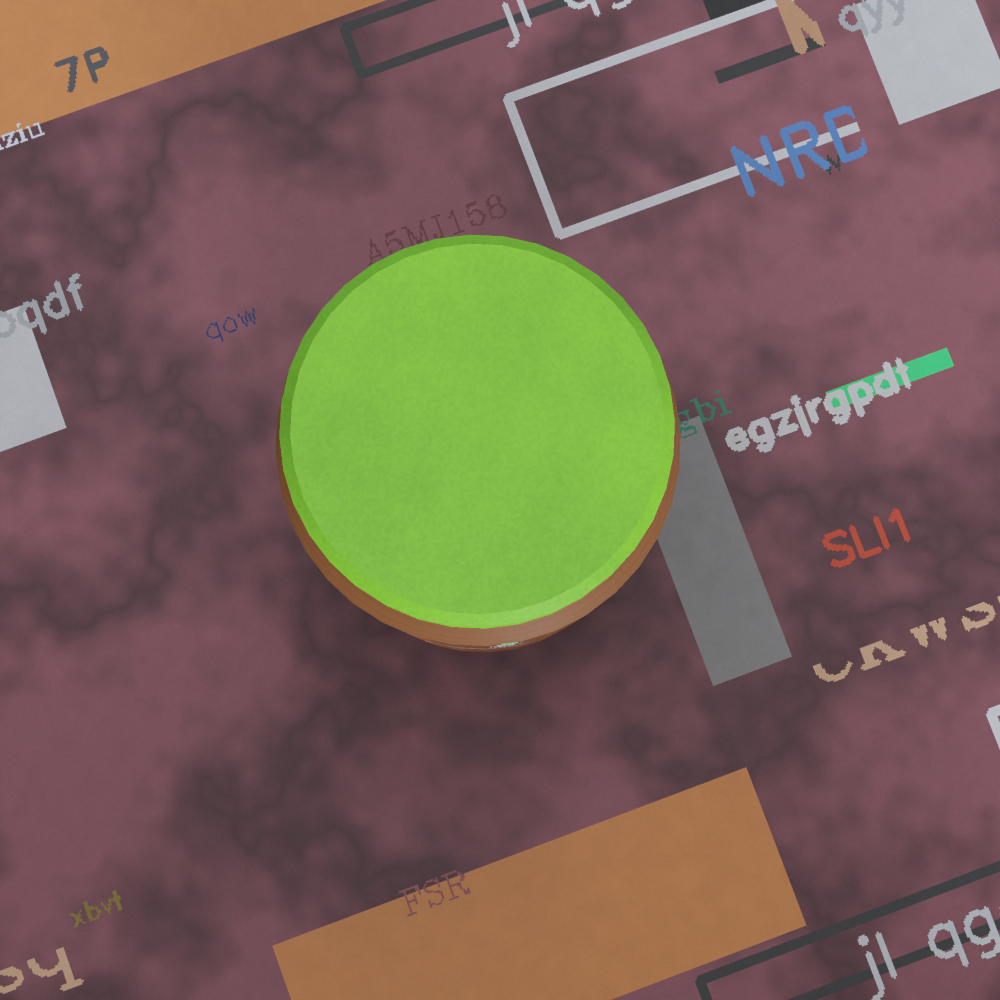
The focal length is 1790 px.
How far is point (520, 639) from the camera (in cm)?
31.0
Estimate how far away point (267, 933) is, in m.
0.415
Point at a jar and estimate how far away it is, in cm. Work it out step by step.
Location: (477, 442)
Edge pixels: (355, 278), (599, 604)
Apparent size = √((599 − 355)² + (604 − 278)²) = 407 px
Real size ≈ 7.0 cm
Distance from the camera = focal length × real size ÷ apparent size = 1790 × 7.0 ÷ 407 = 30.8 cm
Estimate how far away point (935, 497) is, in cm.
42.5
